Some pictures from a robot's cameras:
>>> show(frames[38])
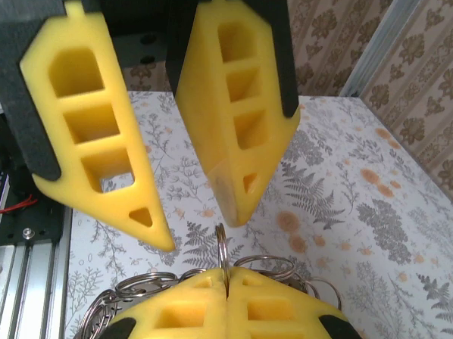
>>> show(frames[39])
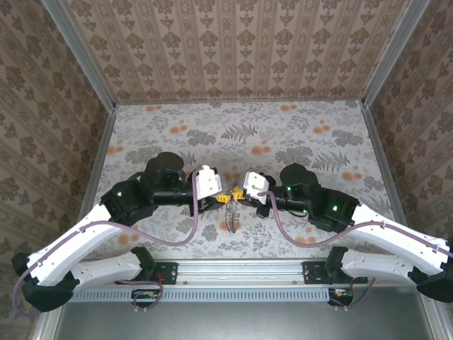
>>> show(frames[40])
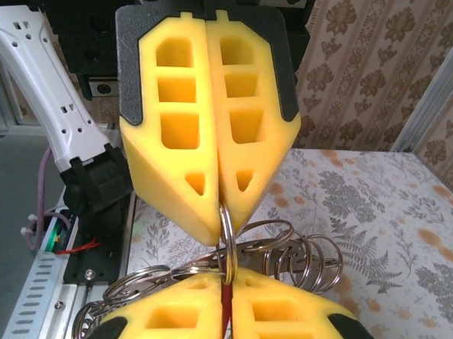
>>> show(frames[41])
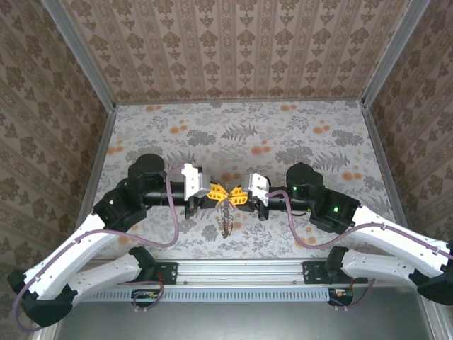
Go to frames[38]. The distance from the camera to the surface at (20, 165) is 0.326 m.
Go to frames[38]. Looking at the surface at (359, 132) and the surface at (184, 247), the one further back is the surface at (359, 132).
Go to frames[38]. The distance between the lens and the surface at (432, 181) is 0.637 m.
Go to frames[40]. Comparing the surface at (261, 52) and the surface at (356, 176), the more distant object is the surface at (356, 176).
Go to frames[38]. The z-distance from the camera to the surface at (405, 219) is 0.542 m.
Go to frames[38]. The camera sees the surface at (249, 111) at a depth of 0.084 m.
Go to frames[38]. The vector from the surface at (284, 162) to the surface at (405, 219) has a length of 0.240 m.
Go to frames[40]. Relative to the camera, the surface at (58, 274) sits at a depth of 0.406 m.
